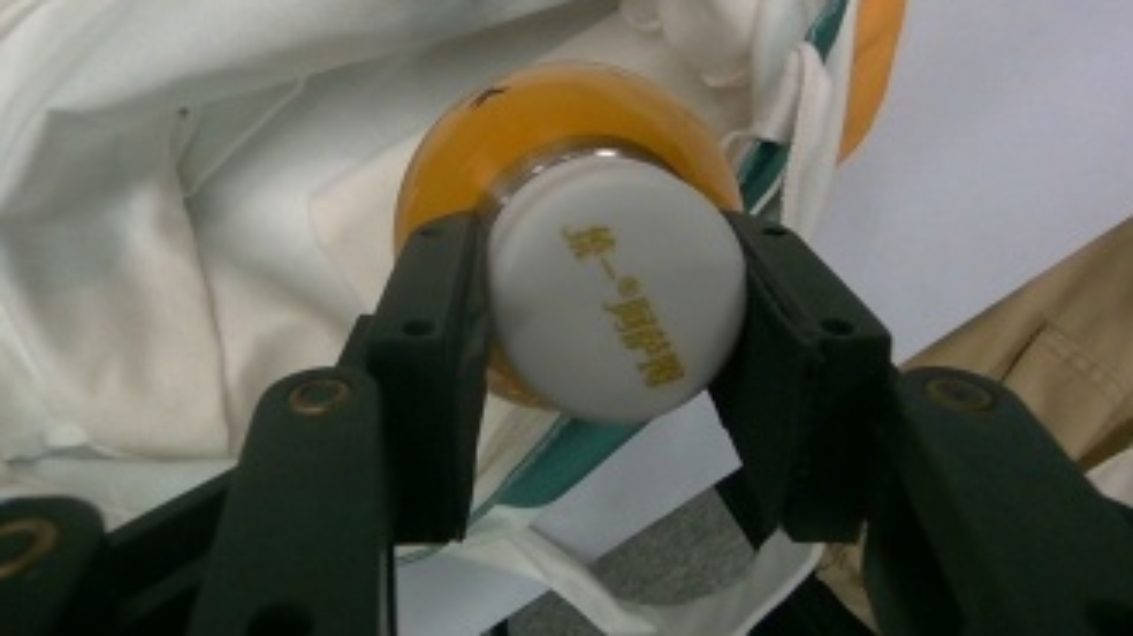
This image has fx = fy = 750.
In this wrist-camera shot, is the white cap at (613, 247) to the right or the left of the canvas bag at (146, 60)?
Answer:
Right
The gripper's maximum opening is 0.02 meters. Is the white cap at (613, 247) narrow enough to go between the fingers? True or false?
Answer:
False
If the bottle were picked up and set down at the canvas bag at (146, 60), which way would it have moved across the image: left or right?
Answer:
Left
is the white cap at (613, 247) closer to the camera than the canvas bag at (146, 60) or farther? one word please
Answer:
Closer
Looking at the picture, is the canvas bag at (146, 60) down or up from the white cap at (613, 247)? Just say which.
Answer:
Up
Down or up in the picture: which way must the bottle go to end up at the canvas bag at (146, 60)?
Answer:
Up
